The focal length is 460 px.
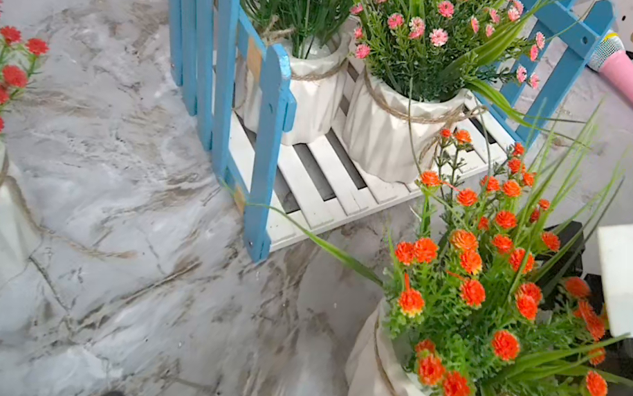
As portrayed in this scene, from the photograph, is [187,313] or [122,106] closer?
[187,313]

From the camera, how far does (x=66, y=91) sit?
0.410m

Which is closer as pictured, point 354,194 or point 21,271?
point 21,271

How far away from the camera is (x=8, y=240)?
0.296 meters

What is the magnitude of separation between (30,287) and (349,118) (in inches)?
9.46

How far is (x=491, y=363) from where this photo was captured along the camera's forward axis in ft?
0.610

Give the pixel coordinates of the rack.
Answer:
(261, 118)

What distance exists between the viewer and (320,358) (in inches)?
12.47

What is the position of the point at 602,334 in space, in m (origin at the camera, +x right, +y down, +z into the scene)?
(0.117, 0.052, 0.183)

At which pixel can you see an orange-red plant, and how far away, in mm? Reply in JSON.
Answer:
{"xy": [474, 289], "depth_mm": 189}

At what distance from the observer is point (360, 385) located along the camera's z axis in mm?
284

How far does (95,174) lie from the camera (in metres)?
0.370

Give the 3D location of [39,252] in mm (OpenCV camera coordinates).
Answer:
(-177, 31, 330)

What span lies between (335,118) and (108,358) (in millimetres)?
229

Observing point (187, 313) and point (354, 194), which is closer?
point (187, 313)

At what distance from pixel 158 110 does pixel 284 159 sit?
12.1 cm

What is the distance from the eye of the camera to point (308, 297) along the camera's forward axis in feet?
1.115

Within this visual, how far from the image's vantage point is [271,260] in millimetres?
351

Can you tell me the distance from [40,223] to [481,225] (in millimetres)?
294
